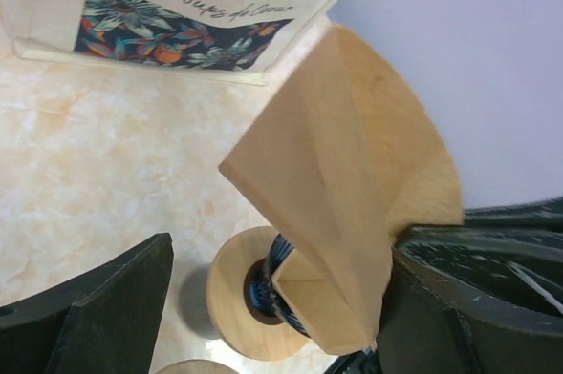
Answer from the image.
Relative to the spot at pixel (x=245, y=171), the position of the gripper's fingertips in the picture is lower.
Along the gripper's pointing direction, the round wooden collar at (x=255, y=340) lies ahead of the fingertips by 1.2 inches.
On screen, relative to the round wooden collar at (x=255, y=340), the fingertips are higher.
